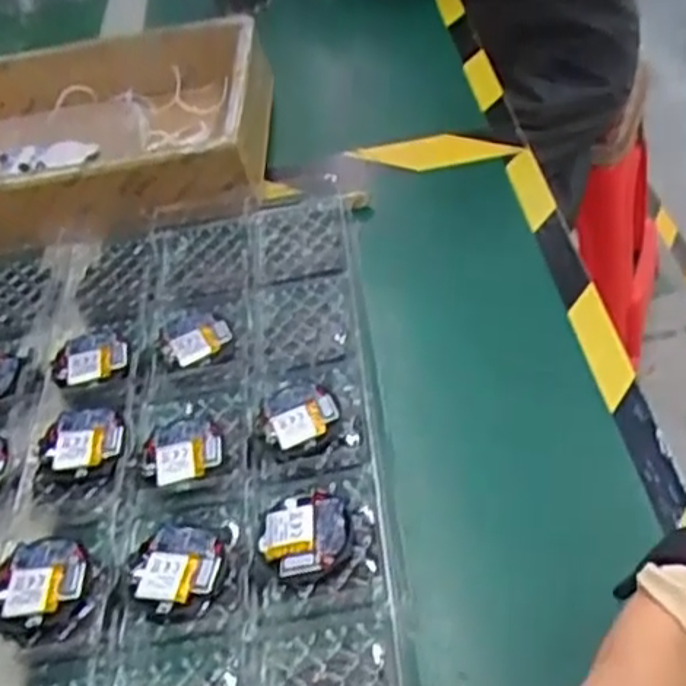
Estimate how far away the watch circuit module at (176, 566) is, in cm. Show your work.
Edge pixels: (129, 572), (231, 572)
Real span ≈ 4.4 cm
Span in the image = 231 − 129 = 102 px
Focal length ≈ 860 px
Distance = focal length × real span / span in the image = 860 × 4.4 / 102 = 37.1 cm
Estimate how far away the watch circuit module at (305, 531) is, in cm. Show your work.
Edge pixels: (312, 490), (312, 583)
Real span ≈ 4.1 cm
Span in the image = 583 − 490 = 93 px
Distance = focal length × real span / span in the image = 860 × 4.1 / 93 = 37.9 cm
